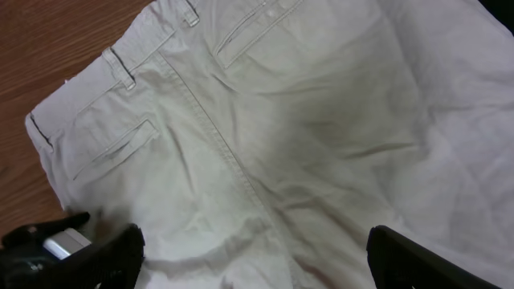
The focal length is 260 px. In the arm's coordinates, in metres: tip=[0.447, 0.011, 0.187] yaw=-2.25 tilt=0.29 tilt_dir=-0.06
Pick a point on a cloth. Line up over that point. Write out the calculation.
Cloth: at (275, 124)
Going straight down, the gripper lands at: (286, 142)
Offset right in the picture: about -0.013 m
Offset up in the picture: about 0.019 m
Picture right, in the arm's axes = (cos(yaw), sin(yaw)) = (cos(-2.25), sin(-2.25)) = (-0.628, -0.778)
Picture up, in the arm's axes = (-sin(yaw), cos(yaw)) = (0.778, -0.628)
Move = offset right * picture right + offset up * picture up = -0.013 * (-0.628, -0.778) + 0.019 * (0.778, -0.628) = (0.023, -0.002) m
Goal = tip + move = (0.447, 0.011) + (0.023, -0.002) = (0.470, 0.009) m
Distance to move = sqrt(0.023^2 + (-0.002)^2) = 0.023 m
Already lined up (within 0.02 m)? 0.023 >= 0.02, so no
